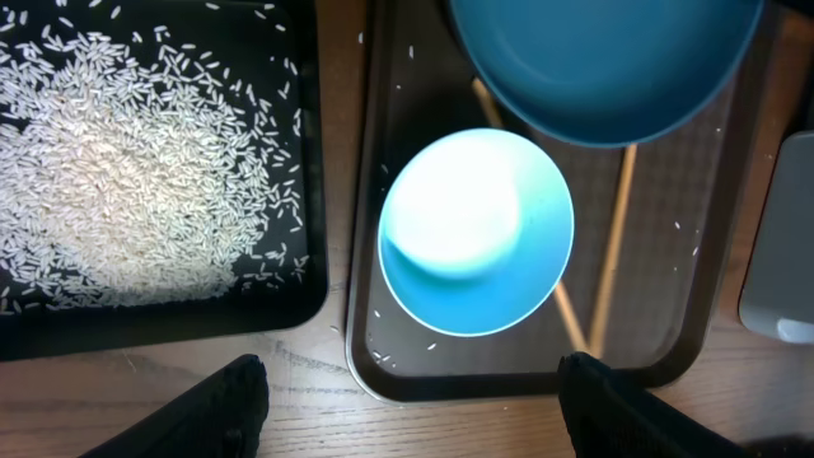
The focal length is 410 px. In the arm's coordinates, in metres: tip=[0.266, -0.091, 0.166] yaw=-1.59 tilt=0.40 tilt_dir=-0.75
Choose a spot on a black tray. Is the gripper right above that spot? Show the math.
Black tray: at (41, 332)
Going straight down, the gripper lands at: (332, 239)
Gap right in the image ≈ -0.154 m
Gap up in the image ≈ -0.043 m
Image right, in the arm's axes = (cos(yaw), sin(yaw)) = (cos(-1.59), sin(-1.59)) = (-0.019, -1.000)
Image up, in the arm's axes = (-sin(yaw), cos(yaw)) = (1.000, -0.019)
Move = gap right × image right + gap up × image up = -0.154 × (-0.019, -1.000) + (-0.043) × (1.000, -0.019) = (-0.040, 0.155) m
Goal = tip + move = (0.266, -0.091) + (-0.040, 0.155) = (0.226, 0.064) m
Distance to move = √((-0.040)² + 0.155²) = 0.160 m
Lined up (within 0.02 m)? 0.160 ≥ 0.02, so no
